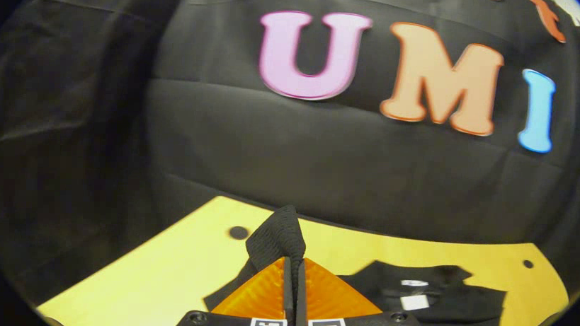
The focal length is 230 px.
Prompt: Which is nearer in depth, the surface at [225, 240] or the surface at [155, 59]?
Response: The surface at [225, 240] is nearer.

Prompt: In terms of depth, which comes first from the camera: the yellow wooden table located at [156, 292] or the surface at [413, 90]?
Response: The yellow wooden table located at [156, 292] is closer.

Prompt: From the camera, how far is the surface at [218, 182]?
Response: I'd estimate 687 mm.

